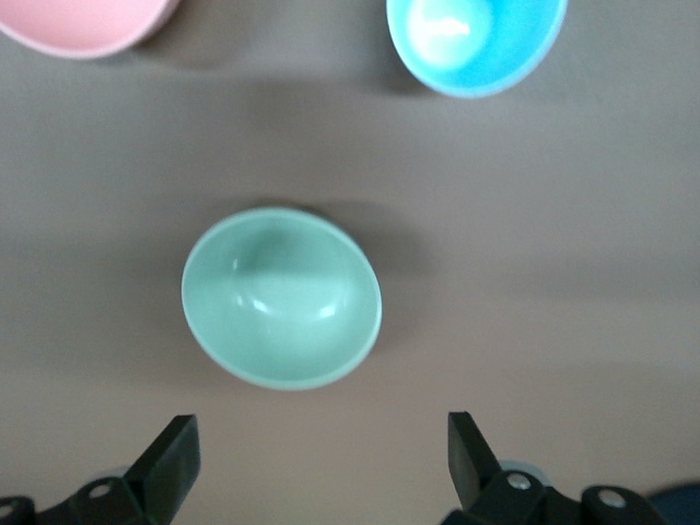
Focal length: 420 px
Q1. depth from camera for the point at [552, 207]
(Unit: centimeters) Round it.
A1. I'd say 30 centimeters.

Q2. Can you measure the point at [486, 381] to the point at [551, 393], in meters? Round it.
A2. Around 0.06 meters.

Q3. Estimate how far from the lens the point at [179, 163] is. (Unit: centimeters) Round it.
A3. About 31 centimeters.

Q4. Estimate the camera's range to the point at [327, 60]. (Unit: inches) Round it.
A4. 11 inches or so.

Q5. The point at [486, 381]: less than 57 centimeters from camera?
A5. Yes

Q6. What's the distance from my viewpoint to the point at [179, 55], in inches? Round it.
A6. It's 11 inches away.

